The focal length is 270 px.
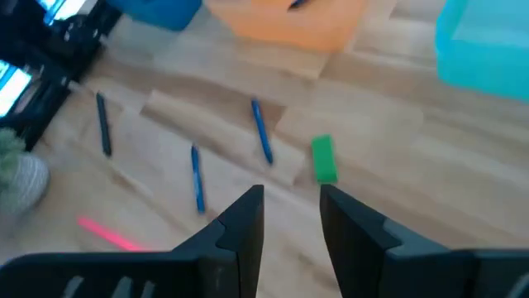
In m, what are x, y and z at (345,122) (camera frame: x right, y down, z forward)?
(0.078, -0.028, 0.278)

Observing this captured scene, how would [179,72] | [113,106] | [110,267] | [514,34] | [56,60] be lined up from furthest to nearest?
[56,60] → [113,106] → [179,72] → [514,34] → [110,267]

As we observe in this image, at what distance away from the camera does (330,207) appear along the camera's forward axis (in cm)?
9.1

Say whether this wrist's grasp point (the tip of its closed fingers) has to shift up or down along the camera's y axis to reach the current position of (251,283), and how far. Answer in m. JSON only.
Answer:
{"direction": "down", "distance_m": 0.020}

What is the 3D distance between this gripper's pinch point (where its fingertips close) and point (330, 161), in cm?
16.3

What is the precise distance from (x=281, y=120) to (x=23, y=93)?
64.8 centimetres

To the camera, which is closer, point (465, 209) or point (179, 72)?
point (465, 209)

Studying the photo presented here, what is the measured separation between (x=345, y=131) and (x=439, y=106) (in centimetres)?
8.7

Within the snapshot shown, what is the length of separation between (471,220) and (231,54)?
333 mm

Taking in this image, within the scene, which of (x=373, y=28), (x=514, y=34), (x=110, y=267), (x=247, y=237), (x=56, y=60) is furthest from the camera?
(x=56, y=60)

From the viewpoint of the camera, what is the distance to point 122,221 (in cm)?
35.4

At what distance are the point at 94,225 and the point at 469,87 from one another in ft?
1.551

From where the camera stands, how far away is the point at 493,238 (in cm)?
20.0

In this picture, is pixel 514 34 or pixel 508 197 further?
pixel 514 34

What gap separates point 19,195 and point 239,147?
1.161ft

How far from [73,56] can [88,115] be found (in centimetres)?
12.9

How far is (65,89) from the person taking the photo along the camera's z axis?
513mm

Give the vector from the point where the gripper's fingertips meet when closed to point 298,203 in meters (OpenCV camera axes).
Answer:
(0.018, 0.035, 0.159)

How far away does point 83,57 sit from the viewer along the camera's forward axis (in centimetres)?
51.1

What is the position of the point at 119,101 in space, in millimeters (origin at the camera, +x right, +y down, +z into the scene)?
(-253, -81, 448)

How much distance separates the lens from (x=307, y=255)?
0.248m

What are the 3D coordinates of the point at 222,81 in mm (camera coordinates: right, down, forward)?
(-65, -93, 368)

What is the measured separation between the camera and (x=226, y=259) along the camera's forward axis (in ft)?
0.160

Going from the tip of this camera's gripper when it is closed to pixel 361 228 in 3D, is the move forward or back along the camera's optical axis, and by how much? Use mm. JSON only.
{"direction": "back", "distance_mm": 40}

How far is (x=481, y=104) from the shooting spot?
0.766 ft

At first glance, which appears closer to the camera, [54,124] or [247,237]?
[247,237]

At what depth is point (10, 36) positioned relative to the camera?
0.427 meters
